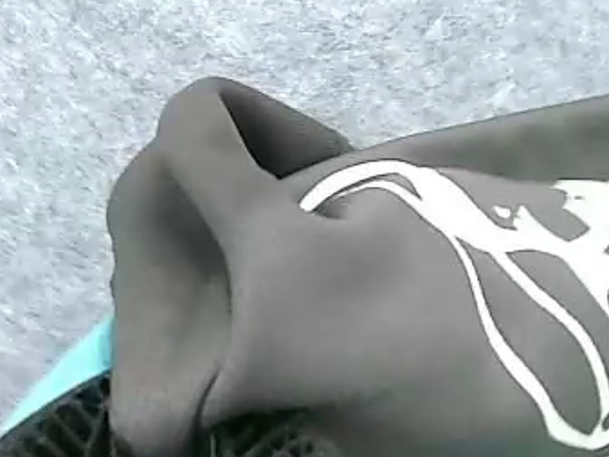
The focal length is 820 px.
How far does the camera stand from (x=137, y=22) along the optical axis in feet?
0.85

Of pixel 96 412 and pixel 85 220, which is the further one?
pixel 85 220

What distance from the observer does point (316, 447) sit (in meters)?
0.10

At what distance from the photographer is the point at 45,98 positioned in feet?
0.82

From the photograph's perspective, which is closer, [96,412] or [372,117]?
[96,412]

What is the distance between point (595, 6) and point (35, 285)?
0.20 meters

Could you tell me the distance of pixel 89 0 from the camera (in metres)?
0.26

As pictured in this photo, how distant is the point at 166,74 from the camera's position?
0.844 feet

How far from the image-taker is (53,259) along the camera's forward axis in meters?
0.25

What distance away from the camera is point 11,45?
25.2 centimetres

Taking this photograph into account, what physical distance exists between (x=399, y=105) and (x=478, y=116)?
0.082ft

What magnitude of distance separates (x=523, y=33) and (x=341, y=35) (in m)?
0.06

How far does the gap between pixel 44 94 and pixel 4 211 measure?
0.04 metres

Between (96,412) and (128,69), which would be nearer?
(96,412)

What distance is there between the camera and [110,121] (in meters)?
0.25

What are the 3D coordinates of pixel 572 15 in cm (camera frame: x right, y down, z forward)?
(8.4, -6.8, 27.6)

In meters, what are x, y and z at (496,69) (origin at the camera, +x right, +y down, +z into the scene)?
(0.060, -0.050, 0.271)

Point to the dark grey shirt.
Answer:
(399, 312)
